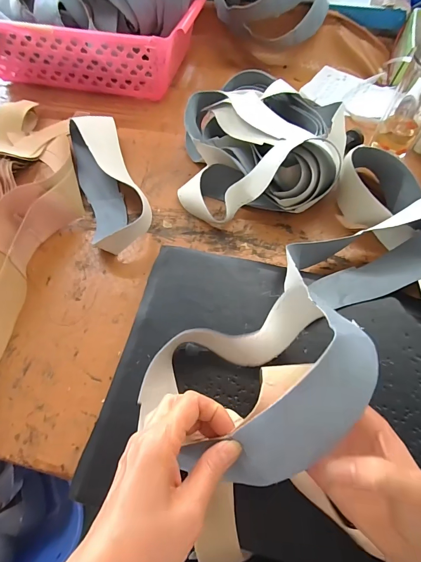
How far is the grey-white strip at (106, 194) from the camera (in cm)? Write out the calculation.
Edges: (89, 115), (120, 252)
Physical size ~ 22.4 cm
Size in pixels = sqrt((120 - 89)**2 + (252 - 115)**2) = 140 px
Focal length ~ 320 px
Depth = focal length * physical size / size in pixels = 320 * 22.4 / 140 = 51.2 cm
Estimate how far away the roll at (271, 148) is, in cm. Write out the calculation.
Edges: (186, 145), (345, 145)
Physical size ~ 26.3 cm
Size in pixels = 345 - 186 = 159 px
Depth = focal length * physical size / size in pixels = 320 * 26.3 / 159 = 52.9 cm
